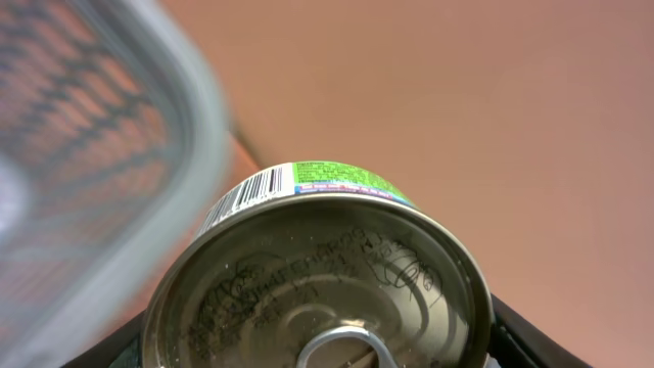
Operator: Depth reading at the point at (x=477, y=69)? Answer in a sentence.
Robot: From the viewpoint of this photo, the point at (x=477, y=69) is 0.37 m away.
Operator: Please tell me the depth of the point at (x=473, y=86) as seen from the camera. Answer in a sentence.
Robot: From the look of it, the point at (x=473, y=86) is 0.39 m from the camera.
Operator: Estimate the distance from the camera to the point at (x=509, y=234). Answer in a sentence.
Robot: Relative to the camera, the point at (x=509, y=234) sits at a depth of 0.50 m.
